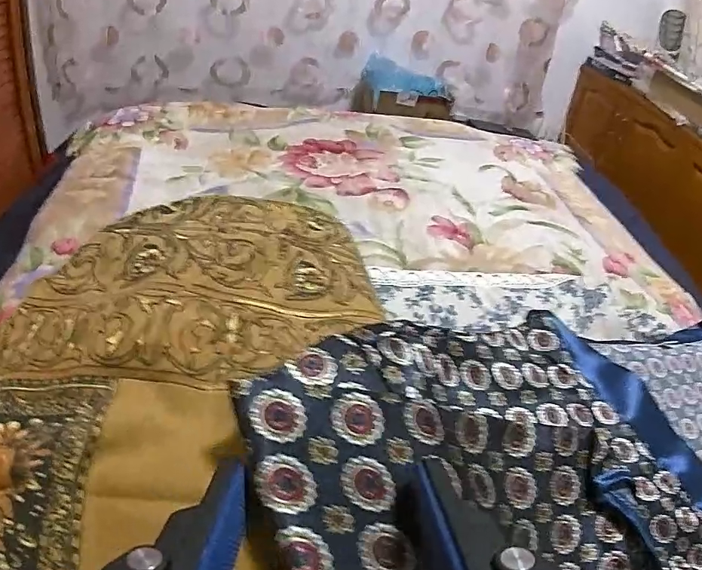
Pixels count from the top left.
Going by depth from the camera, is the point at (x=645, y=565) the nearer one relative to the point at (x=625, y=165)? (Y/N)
Y
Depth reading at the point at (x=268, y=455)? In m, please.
The point at (x=268, y=455) appears at a camera distance of 0.095 meters.
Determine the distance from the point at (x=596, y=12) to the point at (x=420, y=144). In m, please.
The point at (x=596, y=12) and the point at (x=420, y=144) sit about 1.425 meters from each other.
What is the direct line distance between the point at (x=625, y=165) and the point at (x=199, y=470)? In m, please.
The estimated distance from the point at (x=199, y=470) to the point at (x=625, y=165) is 1.998 meters.
